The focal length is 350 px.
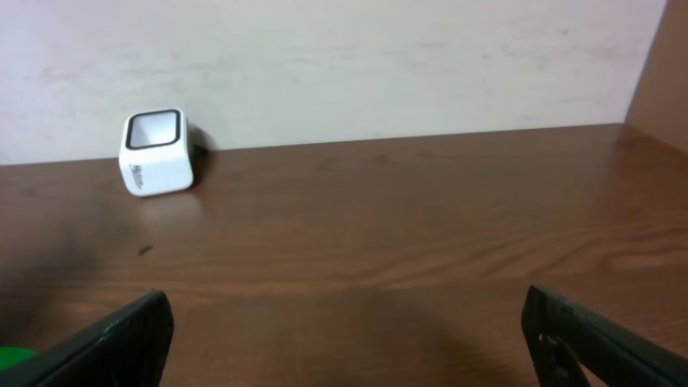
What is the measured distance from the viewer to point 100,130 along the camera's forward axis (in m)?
0.580

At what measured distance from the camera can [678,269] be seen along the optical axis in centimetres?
31.6

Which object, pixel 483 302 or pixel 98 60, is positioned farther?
pixel 98 60

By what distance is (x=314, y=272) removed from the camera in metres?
0.338

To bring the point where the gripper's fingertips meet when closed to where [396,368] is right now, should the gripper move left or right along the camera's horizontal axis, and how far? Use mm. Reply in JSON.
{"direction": "right", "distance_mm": 40}

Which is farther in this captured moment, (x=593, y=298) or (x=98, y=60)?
(x=98, y=60)

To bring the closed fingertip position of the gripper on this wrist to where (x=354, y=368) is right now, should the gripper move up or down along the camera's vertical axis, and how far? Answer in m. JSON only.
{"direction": "down", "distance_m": 0.093}

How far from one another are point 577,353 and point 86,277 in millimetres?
416

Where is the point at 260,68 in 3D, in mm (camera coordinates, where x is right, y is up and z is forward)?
(-124, 192, 540)

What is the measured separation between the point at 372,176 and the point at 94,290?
1.138ft

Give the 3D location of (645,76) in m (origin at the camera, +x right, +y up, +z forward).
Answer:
(0.502, 0.190, 0.569)

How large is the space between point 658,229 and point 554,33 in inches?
13.00

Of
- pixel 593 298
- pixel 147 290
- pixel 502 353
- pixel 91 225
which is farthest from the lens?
pixel 91 225

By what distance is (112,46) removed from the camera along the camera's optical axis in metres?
0.515

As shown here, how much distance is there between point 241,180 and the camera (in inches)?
19.98

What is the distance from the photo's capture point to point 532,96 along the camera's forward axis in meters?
0.584

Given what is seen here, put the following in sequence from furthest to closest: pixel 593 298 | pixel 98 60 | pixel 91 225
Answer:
1. pixel 98 60
2. pixel 91 225
3. pixel 593 298

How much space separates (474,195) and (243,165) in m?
0.343

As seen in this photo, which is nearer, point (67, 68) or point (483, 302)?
point (483, 302)

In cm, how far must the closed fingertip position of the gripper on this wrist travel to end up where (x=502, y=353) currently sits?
21.6

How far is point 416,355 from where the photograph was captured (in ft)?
0.845

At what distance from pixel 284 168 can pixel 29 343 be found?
0.342 meters

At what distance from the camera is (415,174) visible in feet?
1.616

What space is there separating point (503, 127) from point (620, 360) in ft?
2.013

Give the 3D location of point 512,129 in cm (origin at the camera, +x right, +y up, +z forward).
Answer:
(30.3, 11.1, 61.4)

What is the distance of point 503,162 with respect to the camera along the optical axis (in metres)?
0.512

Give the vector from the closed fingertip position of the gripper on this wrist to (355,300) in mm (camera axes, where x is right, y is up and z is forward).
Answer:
(13, -60, 212)
